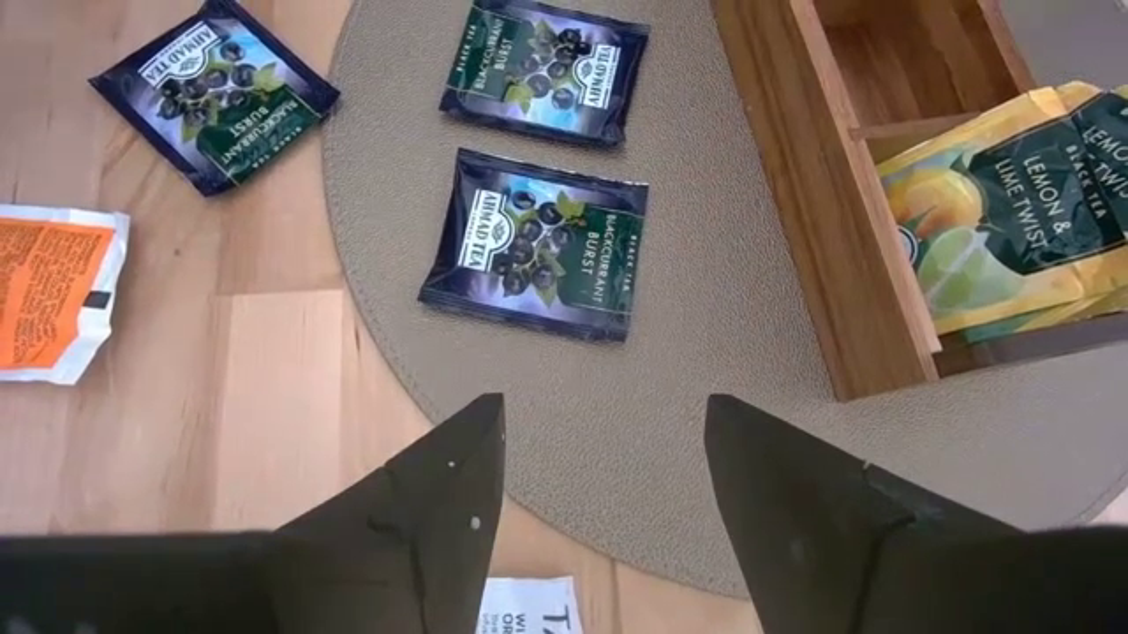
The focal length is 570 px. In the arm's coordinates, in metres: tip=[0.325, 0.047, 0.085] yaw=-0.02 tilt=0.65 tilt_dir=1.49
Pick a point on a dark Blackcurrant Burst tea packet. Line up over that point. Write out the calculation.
Dark Blackcurrant Burst tea packet: pixel (534, 270)
Going straight down, the gripper lands at: (579, 450)
Offset right in the picture ≈ -0.016 m
Offset up in the picture ≈ 0.065 m
Picture right, in the arm's axes = (cos(yaw), sin(yaw)) = (cos(-0.02), sin(-0.02)) = (1.000, -0.020)
Picture up, in the arm's axes = (-sin(yaw), cos(yaw)) = (0.020, 1.000)
Move = offset right × picture right + offset up × picture up = -0.016 × (1.000, -0.020) + 0.065 × (0.020, 1.000) = (-0.015, 0.065) m
Goal = tip + move = (0.325, 0.047) + (-0.015, 0.065) = (0.310, 0.112) m
Distance to move = √((-0.015)² + 0.065²) = 0.067 m
Lined up before moving (within 0.02 m)? 0.067 ≥ 0.02, so no
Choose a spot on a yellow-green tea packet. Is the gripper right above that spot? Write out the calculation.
Yellow-green tea packet: pixel (1012, 236)
Going straight down, the gripper lands at: (579, 450)
Offset right in the picture ≈ 0.129 m
Offset up in the picture ≈ 0.061 m
Picture right, in the arm's axes = (cos(yaw), sin(yaw)) = (cos(-0.02), sin(-0.02)) = (1.000, -0.020)
Picture up, in the arm's axes = (-sin(yaw), cos(yaw)) = (0.020, 1.000)
Move = offset right × picture right + offset up × picture up = 0.129 × (1.000, -0.020) + 0.061 × (0.020, 1.000) = (0.130, 0.058) m
Goal = tip + move = (0.325, 0.047) + (0.130, 0.058) = (0.455, 0.105) m
Distance to move = √(0.130² + 0.058²) = 0.142 m
Lined up (within 0.02 m)? 0.142 ≥ 0.02, so no
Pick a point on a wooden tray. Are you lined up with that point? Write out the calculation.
Wooden tray: pixel (864, 73)
Going straight down, the gripper lands at: (579, 450)
Offset right in the picture ≈ 0.125 m
Offset up in the picture ≈ 0.160 m
Picture right, in the arm's axes = (cos(yaw), sin(yaw)) = (cos(-0.02), sin(-0.02)) = (1.000, -0.020)
Picture up, in the arm's axes = (-sin(yaw), cos(yaw)) = (0.020, 1.000)
Move = offset right × picture right + offset up × picture up = 0.125 × (1.000, -0.020) + 0.160 × (0.020, 1.000) = (0.128, 0.158) m
Goal = tip + move = (0.325, 0.047) + (0.128, 0.158) = (0.453, 0.205) m
Distance to move = √(0.128² + 0.158²) = 0.203 m
Lined up (within 0.02 m)? 0.203 ≥ 0.02, so no
